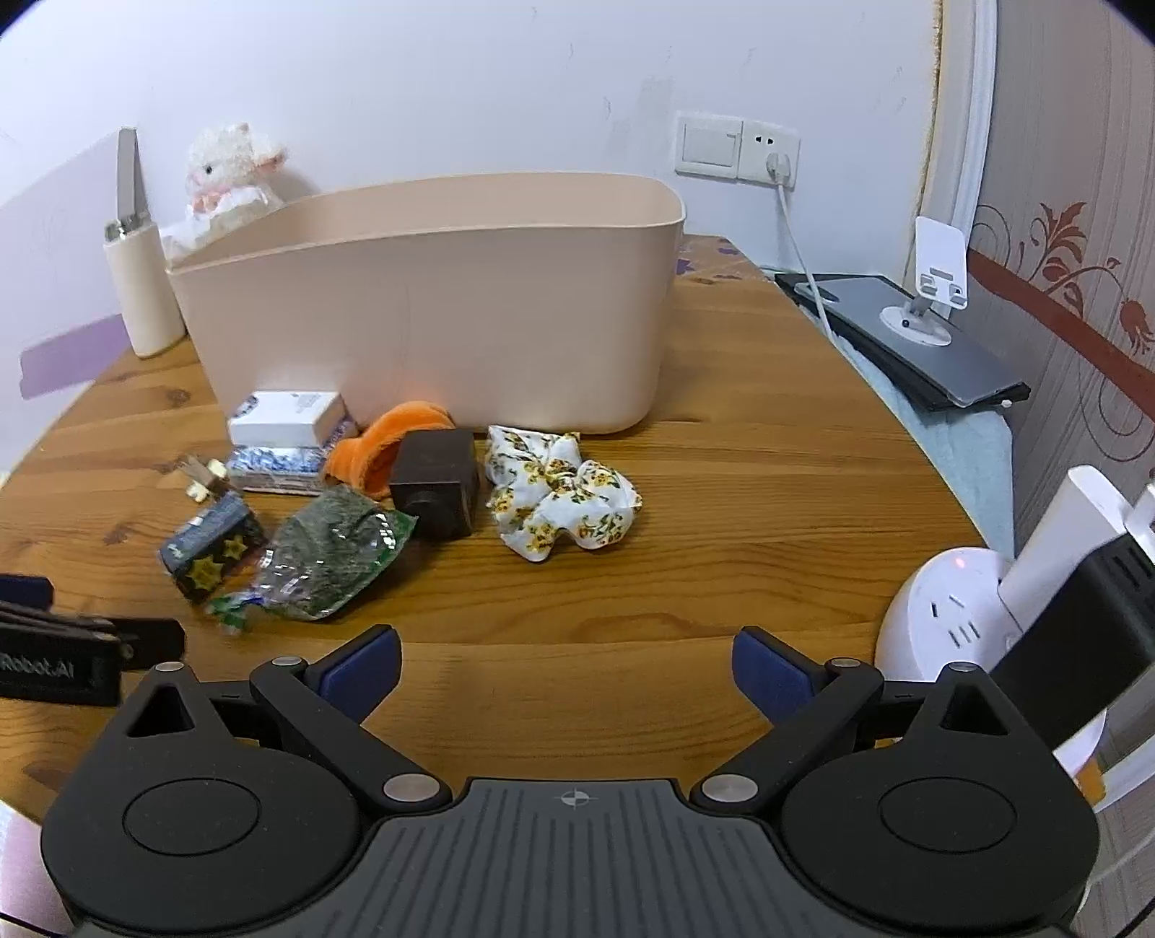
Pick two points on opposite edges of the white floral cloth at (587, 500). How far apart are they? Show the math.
True size ≈ 6.3 cm
Edges: (492, 491), (640, 506)
Apparent size = √((640 - 492)² + (506 - 491)²) = 149 px
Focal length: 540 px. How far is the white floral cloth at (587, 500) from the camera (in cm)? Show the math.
Distance from the camera = focal length × true size / apparent size = 540 × 6.3 / 149 = 22.8 cm
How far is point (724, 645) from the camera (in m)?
0.20
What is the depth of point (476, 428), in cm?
28.4
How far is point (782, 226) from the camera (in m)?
0.66
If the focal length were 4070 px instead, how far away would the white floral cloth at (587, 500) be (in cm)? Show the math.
Distance from the camera = focal length × true size / apparent size = 4070 × 6.3 / 149 = 172.1 cm
